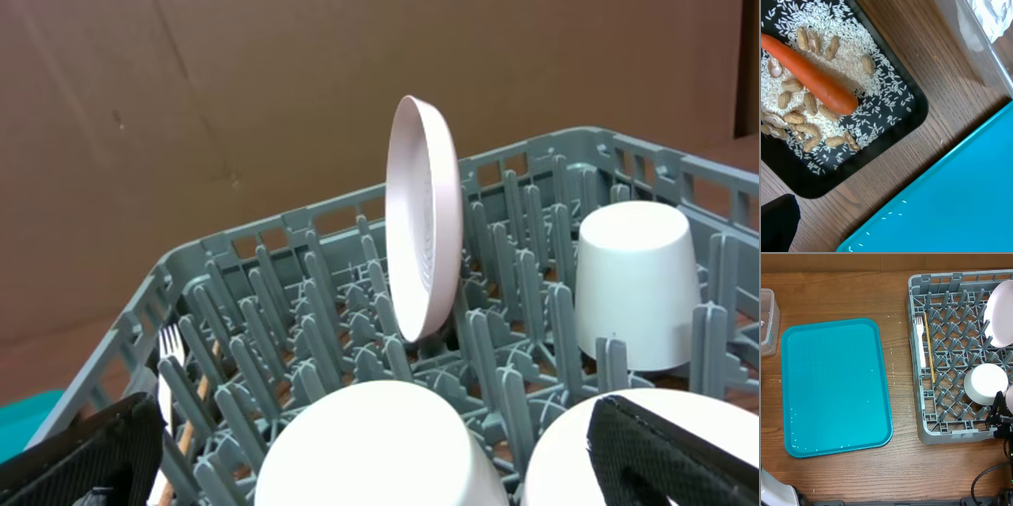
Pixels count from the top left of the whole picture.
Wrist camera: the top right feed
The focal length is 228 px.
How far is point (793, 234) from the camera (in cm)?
9.3
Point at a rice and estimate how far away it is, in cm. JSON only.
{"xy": [847, 66], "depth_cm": 26.3}
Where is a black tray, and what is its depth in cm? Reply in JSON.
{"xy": [834, 183], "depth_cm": 28.3}
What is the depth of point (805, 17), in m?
0.250
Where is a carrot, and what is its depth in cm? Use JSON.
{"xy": [806, 73], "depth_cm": 24.5}
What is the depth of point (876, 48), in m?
0.262
